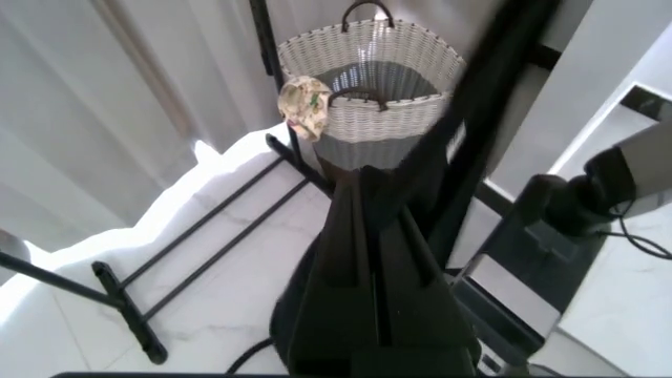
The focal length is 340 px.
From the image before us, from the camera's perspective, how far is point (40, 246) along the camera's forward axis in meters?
1.084

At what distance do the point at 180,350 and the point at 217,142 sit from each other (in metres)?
0.724

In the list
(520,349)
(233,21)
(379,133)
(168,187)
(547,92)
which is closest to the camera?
(520,349)

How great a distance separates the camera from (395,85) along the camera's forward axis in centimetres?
114.3

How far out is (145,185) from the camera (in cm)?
117.9

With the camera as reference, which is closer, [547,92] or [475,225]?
[547,92]

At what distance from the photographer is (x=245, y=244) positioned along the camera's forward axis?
1145 mm

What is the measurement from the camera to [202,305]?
3.420ft

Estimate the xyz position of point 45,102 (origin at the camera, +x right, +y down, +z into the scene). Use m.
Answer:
(-0.703, -0.221, 0.837)

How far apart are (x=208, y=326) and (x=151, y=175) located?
1.810 ft

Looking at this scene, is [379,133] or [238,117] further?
[238,117]

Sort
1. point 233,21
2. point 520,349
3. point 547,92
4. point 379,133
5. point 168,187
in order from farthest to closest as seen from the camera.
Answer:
point 168,187 → point 233,21 → point 379,133 → point 547,92 → point 520,349

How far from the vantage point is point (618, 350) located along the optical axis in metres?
0.903

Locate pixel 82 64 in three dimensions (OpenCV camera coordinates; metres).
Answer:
(-0.628, -0.323, 0.858)

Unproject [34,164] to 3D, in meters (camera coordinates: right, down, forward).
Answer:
(-0.782, -0.073, 0.896)

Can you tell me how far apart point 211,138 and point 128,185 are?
1.062 ft

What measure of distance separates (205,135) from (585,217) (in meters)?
1.157

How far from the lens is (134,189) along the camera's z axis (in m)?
1.151

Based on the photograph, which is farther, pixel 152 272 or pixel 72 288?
pixel 152 272

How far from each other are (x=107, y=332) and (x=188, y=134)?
67.7 cm

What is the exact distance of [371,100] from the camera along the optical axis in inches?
31.95

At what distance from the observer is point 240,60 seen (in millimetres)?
1162

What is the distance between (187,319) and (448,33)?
1530 mm
